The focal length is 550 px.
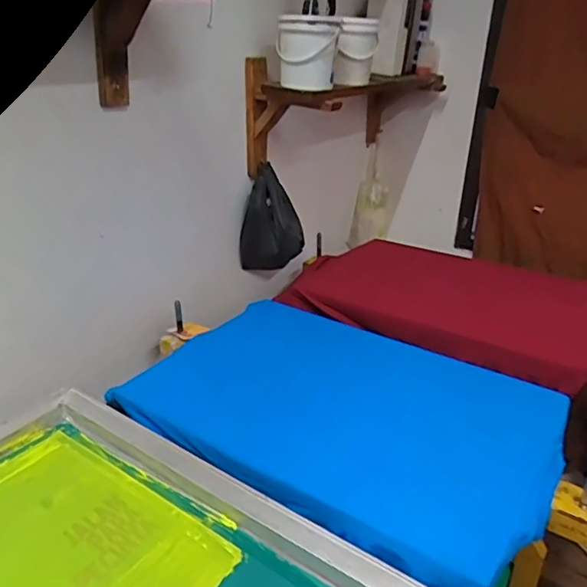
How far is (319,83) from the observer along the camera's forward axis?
3.547 feet

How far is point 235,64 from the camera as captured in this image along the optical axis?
111.6cm

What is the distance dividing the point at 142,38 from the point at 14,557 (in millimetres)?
778

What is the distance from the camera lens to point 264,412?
3.314 ft

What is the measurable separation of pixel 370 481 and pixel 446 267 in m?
0.634

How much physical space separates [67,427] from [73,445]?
0.129 feet

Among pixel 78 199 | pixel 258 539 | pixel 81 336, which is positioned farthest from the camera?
pixel 81 336

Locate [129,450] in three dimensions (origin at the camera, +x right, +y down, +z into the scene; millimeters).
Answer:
(-222, 212, 745)

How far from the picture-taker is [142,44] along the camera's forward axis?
920 millimetres

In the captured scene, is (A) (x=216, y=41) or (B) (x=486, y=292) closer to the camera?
(A) (x=216, y=41)

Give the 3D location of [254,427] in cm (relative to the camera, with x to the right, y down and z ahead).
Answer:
(-7.1, 24.2, 99.9)

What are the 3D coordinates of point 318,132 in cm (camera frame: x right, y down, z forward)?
(6.7, -43.3, 148.9)

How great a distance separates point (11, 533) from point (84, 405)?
0.217m

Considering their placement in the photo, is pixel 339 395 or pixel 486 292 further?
pixel 486 292

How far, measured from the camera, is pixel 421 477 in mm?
909

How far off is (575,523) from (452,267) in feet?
2.478

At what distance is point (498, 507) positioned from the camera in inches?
32.18

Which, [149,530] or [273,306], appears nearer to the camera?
[149,530]

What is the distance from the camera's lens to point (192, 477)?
27.05 inches

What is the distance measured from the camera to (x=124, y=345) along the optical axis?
1142 millimetres

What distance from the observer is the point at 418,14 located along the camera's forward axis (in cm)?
132.6

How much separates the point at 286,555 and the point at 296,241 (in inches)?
31.10

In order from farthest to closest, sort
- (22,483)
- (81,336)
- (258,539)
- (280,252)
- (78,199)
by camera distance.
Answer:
(280,252)
(81,336)
(78,199)
(22,483)
(258,539)
